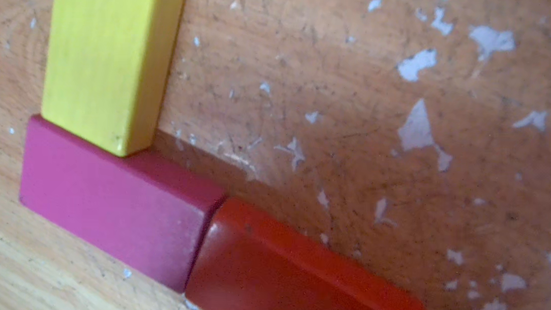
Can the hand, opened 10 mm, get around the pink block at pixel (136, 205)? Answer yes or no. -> no
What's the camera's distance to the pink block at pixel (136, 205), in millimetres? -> about 94 mm
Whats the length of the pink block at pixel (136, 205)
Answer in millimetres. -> about 60 mm
